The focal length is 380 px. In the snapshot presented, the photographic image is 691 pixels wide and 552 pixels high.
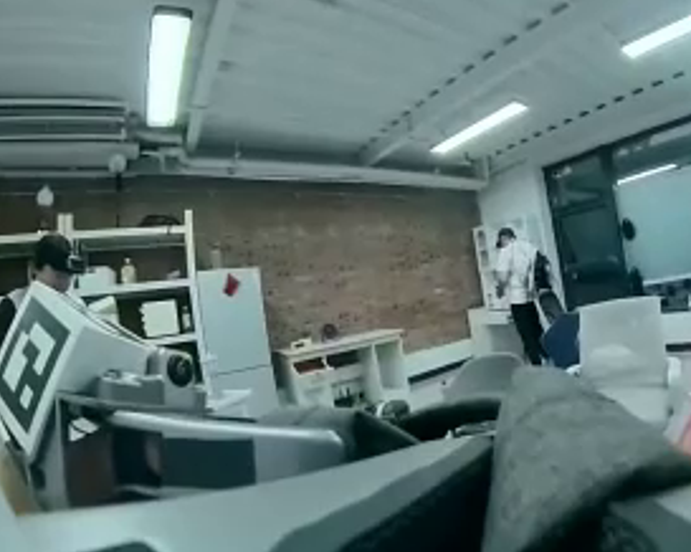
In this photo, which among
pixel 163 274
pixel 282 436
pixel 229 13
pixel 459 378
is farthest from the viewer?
pixel 163 274

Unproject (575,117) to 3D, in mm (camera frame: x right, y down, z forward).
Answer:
(2675, -1987, 3836)

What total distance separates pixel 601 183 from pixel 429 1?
3.25 metres

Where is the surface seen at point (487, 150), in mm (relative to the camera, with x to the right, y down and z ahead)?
(1901, -1793, 4976)

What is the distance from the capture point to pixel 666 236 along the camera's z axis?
10.747 ft

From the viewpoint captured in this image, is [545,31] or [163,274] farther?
[163,274]

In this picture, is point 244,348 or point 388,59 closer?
point 388,59

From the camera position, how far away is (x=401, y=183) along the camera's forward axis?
15.671ft

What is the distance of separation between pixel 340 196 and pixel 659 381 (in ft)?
13.06

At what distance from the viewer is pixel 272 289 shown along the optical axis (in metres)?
4.31

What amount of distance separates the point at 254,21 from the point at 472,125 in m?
2.03

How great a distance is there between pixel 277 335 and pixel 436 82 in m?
2.98

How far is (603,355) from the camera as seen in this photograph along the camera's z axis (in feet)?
5.42

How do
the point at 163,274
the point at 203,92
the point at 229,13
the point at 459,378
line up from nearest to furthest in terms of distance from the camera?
1. the point at 459,378
2. the point at 229,13
3. the point at 203,92
4. the point at 163,274

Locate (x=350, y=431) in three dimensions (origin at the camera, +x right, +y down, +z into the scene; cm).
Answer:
(-0.1, 6.9, 17.3)

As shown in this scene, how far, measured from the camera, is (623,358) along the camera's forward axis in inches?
61.64

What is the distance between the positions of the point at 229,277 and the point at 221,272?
0.08 meters

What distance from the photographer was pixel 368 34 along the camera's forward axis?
2.54 meters

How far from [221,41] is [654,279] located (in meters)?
4.78

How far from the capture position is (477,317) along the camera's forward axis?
5063mm

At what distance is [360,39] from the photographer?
8.561 ft

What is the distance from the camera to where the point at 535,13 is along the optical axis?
2141mm
